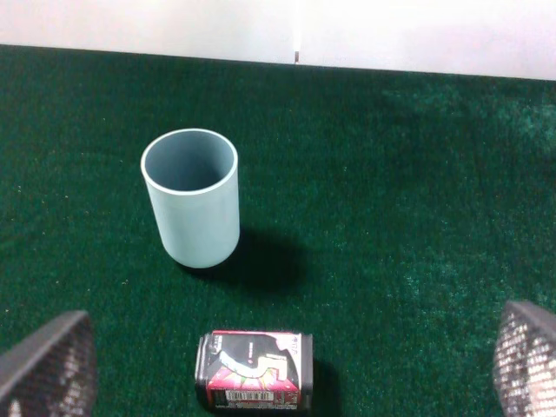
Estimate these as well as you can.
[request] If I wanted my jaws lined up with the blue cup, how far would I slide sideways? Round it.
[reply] left by 0.06 metres
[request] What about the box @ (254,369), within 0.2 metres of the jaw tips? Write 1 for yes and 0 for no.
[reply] 0
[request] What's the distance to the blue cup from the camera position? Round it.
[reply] 0.37 metres
